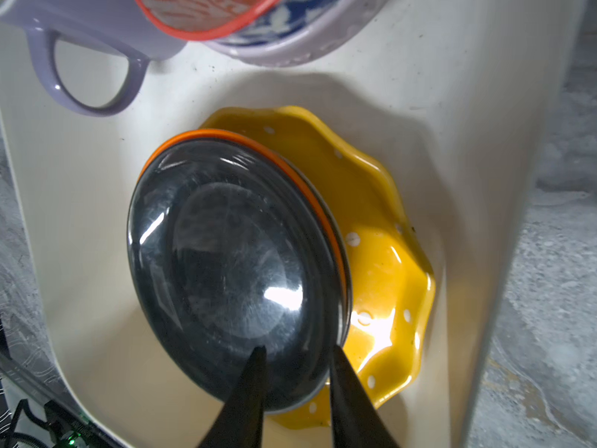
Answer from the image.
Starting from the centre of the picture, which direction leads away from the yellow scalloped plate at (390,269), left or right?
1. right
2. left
2
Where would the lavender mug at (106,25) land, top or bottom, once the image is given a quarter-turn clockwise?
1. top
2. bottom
1
